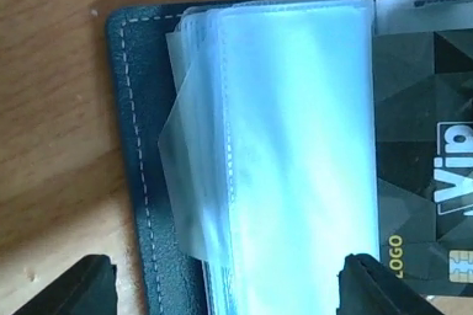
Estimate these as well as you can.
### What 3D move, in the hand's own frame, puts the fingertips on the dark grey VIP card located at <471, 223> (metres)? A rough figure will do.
0.08 m to the right, 0.02 m down, 0.05 m forward

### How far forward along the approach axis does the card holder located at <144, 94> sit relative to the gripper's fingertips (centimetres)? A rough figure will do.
4 cm

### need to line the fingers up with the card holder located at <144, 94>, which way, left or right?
left

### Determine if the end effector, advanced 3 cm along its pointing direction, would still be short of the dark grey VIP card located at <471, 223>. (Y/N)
Y

